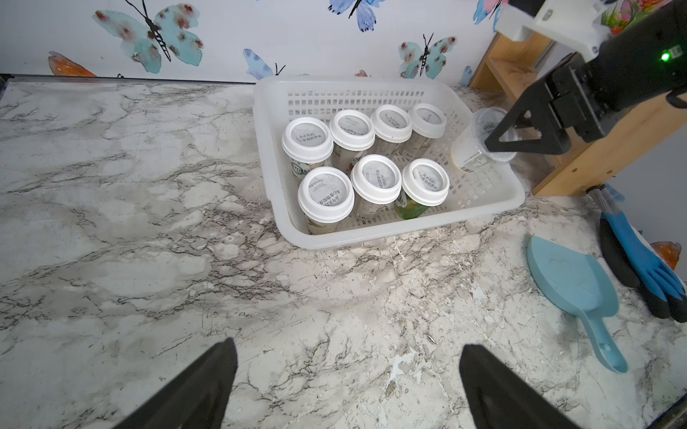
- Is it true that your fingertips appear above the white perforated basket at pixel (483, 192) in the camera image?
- no
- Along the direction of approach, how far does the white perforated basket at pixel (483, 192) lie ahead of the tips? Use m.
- approximately 0.279 meters
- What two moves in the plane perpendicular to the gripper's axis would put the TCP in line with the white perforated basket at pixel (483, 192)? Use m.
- 0.207 meters right / 0.044 meters down
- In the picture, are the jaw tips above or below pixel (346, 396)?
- above
